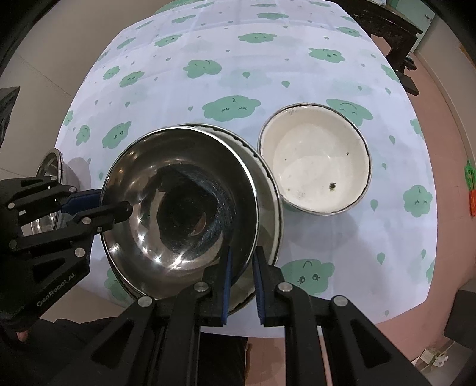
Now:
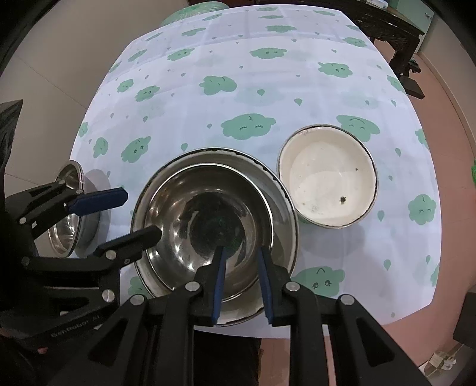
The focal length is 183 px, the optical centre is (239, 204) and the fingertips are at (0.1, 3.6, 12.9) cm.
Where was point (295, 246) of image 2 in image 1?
[279, 232]
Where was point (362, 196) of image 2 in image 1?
[354, 182]
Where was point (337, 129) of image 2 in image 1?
[326, 108]
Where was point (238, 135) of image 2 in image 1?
[219, 117]
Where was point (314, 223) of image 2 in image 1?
[300, 208]
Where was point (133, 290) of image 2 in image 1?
[110, 281]
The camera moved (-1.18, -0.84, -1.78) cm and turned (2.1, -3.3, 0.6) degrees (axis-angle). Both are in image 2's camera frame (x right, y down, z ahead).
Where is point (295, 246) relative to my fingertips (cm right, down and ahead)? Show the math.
Same point in image 1: (279, 232)
Lens distortion: small
Corrected for the turn = (279, 232) rotated by (-2.1, 3.3, -0.6) degrees = (291, 239)
Shift in y = 239 - 246 = -7 px, too small to triangulate
Depth by eye: about 13.4 cm
Right of the camera: about 4.3 cm
Down from the camera: about 3.2 cm
From the fingertips = (right, down, depth) - fingertips = (4.3, 3.2, 13.4) - (0.1, 3.6, 12.9) = (4.2, -0.4, 0.5) cm
If I closed now, would that point be between the fingertips? maybe
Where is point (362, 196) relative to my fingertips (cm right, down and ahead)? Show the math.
Same point in image 1: (354, 182)
Lens distortion: too large to triangulate
Depth by eye: about 17.0 cm
Right of the camera: about 13.6 cm
Down from the camera: about -0.8 cm
From the fingertips = (right, down, depth) - fingertips = (13.6, -0.8, 17.0) - (0.1, 3.6, 12.9) = (13.5, -4.4, 4.1) cm
If I closed now, would that point be between the fingertips? no
